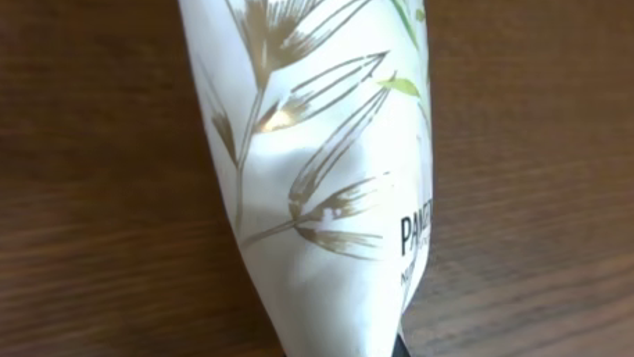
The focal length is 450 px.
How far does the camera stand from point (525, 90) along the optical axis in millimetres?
155

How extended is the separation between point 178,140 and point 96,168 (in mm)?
19

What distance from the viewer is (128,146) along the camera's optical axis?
10.9 cm

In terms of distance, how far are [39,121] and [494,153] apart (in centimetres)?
13.0

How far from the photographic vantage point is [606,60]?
0.172 metres

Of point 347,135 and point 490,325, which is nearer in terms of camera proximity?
point 347,135

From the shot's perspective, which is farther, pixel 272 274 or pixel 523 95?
pixel 523 95

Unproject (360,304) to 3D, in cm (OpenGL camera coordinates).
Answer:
(0.6, -1.8, -6.3)

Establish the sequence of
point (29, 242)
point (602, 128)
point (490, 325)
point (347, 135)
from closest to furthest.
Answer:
point (347, 135) → point (29, 242) → point (490, 325) → point (602, 128)

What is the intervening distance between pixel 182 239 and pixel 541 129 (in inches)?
5.03

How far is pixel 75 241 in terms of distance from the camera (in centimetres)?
10.4

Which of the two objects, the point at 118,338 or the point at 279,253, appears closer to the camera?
the point at 279,253

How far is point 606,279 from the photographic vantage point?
0.174 m

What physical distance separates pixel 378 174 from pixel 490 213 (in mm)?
101

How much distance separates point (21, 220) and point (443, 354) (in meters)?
0.123

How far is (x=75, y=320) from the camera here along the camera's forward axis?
0.104 meters

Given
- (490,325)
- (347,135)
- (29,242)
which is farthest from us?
(490,325)

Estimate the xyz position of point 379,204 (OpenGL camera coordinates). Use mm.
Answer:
(9, -4, -63)

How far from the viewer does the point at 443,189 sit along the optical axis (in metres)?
0.143

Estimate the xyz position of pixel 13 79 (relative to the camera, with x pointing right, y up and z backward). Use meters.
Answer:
(-0.064, 0.021, -0.100)

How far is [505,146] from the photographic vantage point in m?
0.152

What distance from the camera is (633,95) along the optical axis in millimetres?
179
